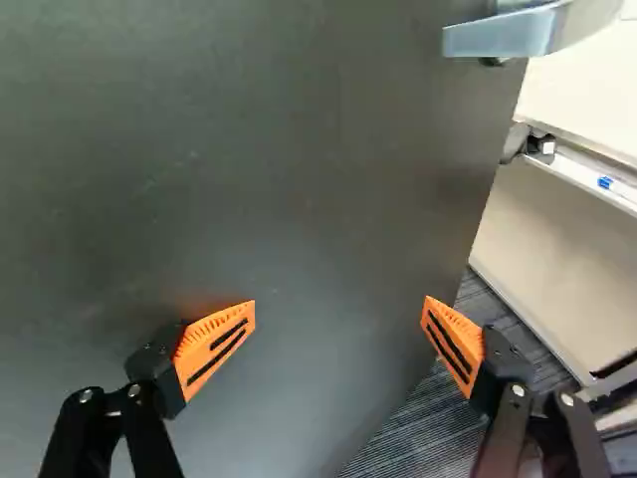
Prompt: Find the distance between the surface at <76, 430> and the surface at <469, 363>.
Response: Somewhere around 17.0 cm.

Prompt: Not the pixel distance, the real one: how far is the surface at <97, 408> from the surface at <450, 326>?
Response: Best guess: 17.5 cm.

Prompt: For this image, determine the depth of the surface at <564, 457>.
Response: 8.2 cm or so.

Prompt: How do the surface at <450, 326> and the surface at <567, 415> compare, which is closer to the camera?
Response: The surface at <567, 415> is nearer.

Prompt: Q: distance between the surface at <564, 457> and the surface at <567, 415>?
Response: They're about 1.6 cm apart.

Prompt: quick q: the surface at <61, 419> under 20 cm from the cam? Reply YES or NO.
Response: YES

